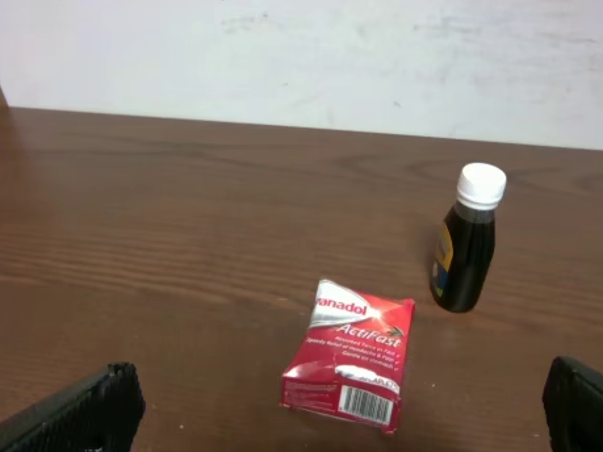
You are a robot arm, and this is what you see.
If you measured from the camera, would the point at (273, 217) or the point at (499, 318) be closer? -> point at (499, 318)
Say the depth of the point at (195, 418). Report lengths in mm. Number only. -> 260
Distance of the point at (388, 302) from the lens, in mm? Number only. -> 287
